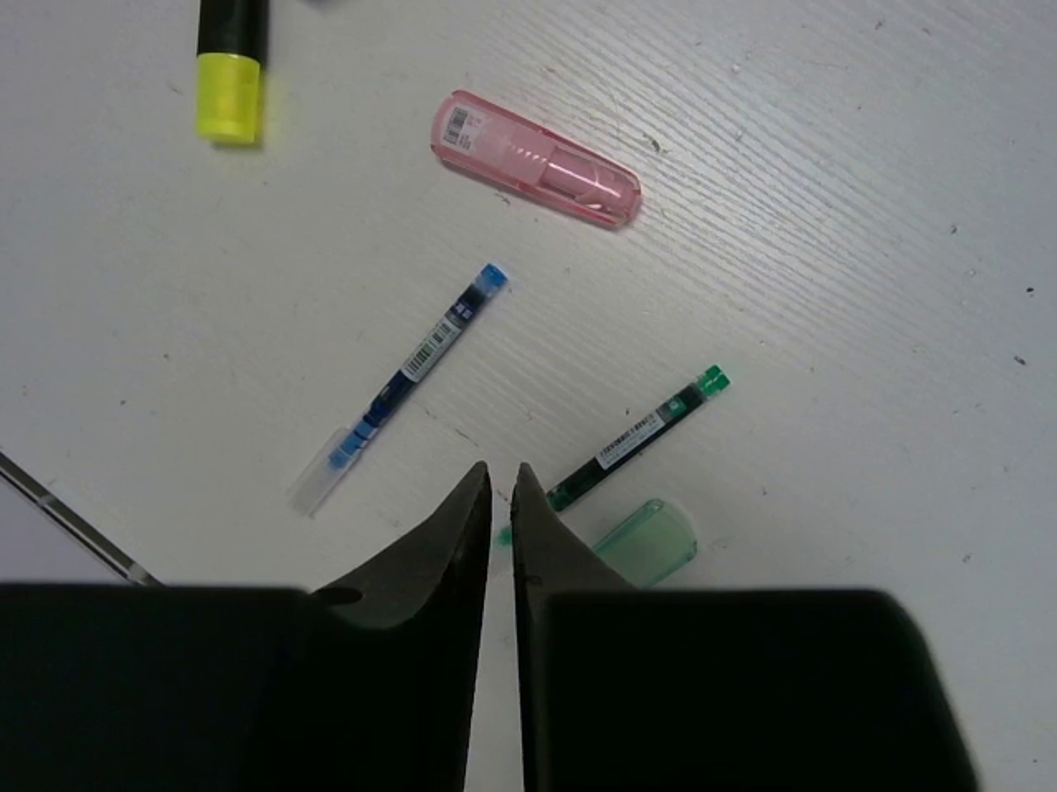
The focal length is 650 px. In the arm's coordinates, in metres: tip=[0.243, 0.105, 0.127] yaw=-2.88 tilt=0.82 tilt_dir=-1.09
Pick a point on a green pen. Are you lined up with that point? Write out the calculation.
Green pen: pixel (714, 380)
Spot straight below the gripper: (578, 421)
Gap right in the picture ≈ 0.053 m
Gap up in the picture ≈ 0.019 m
Picture right, in the arm's axes = (cos(yaw), sin(yaw)) = (cos(-2.88), sin(-2.88)) = (-0.966, -0.259)
Picture up, in the arm's axes = (-sin(yaw), cos(yaw)) = (0.259, -0.966)
Move = gap right × picture right + gap up × picture up = 0.053 × (-0.966, -0.259) + 0.019 × (0.259, -0.966) = (-0.046, -0.032) m
New position = tip + move = (0.243, 0.105) + (-0.046, -0.032) = (0.197, 0.073) m
Distance to move = √((-0.046)² + (-0.032)²) = 0.056 m
Lined up (within 0.02 m)? 0.056 ≥ 0.02, so no
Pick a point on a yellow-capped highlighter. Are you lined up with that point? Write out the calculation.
Yellow-capped highlighter: pixel (233, 25)
Spot straight below the gripper: (578, 421)
Gap right in the picture ≈ -0.144 m
Gap up in the picture ≈ 0.162 m
Picture right, in the arm's axes = (cos(yaw), sin(yaw)) = (cos(-2.88), sin(-2.88)) = (-0.966, -0.259)
Picture up, in the arm's axes = (-sin(yaw), cos(yaw)) = (0.259, -0.966)
Move = gap right × picture right + gap up × picture up = -0.144 × (-0.966, -0.259) + 0.162 × (0.259, -0.966) = (0.181, -0.119) m
New position = tip + move = (0.243, 0.105) + (0.181, -0.119) = (0.424, -0.014) m
Distance to move = √(0.181² + (-0.119)²) = 0.217 m
Lined up (within 0.02 m)? 0.217 ≥ 0.02, so no
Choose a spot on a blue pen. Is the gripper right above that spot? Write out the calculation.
Blue pen: pixel (342, 449)
Spot straight below the gripper: (578, 421)
Gap right in the picture ≈ -0.101 m
Gap up in the picture ≈ -0.015 m
Picture right, in the arm's axes = (cos(yaw), sin(yaw)) = (cos(-2.88), sin(-2.88)) = (-0.966, -0.259)
Picture up, in the arm's axes = (-sin(yaw), cos(yaw)) = (0.259, -0.966)
Move = gap right × picture right + gap up × picture up = -0.101 × (-0.966, -0.259) + (-0.015) × (0.259, -0.966) = (0.094, 0.041) m
New position = tip + move = (0.243, 0.105) + (0.094, 0.041) = (0.337, 0.146) m
Distance to move = √(0.094² + 0.041²) = 0.103 m
Lined up (within 0.02 m)? 0.103 ≥ 0.02, so no
